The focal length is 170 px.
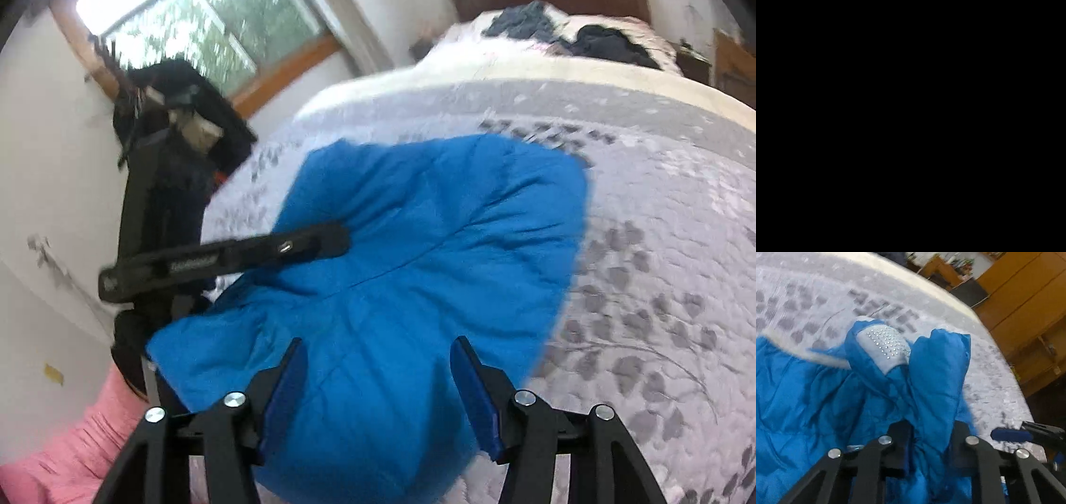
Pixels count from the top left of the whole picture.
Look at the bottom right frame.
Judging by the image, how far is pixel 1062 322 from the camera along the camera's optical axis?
1130 millimetres

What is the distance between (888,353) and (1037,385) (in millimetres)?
2138

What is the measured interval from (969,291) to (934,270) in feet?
3.341

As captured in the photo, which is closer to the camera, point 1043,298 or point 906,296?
point 906,296

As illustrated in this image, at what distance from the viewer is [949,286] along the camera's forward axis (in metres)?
1.981

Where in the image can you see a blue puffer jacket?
(792, 408)

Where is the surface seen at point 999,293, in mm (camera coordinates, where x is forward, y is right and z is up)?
(1512, 988, 968)

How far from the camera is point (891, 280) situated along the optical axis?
42.5 cm

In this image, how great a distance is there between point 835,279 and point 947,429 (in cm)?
35.4

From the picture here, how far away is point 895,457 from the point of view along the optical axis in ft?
0.245

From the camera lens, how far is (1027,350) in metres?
1.488

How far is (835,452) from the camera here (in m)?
0.070

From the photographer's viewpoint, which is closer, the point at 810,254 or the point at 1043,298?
the point at 810,254

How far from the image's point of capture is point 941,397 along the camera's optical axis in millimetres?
94

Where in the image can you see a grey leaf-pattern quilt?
(778, 294)

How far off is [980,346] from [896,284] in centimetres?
39.2

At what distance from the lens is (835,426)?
0.489 ft

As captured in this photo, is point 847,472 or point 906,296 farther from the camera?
point 906,296

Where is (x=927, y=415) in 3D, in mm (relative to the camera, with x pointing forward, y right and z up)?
(97, 9, -22)
